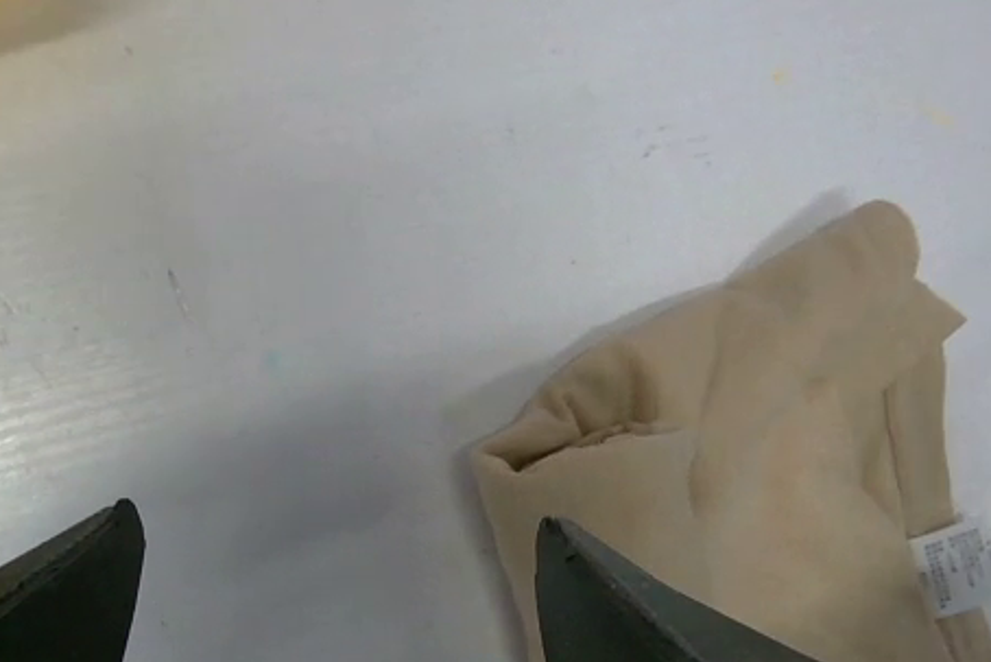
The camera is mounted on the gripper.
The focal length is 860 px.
the tan cloth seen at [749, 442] sideways correction = right: 5 in
the white label offset from fingertips along pointing direction = 3 in
the tan cloth forward distance from tips along the gripper's axis = 4 in
the white label lateral side relative to the gripper = right
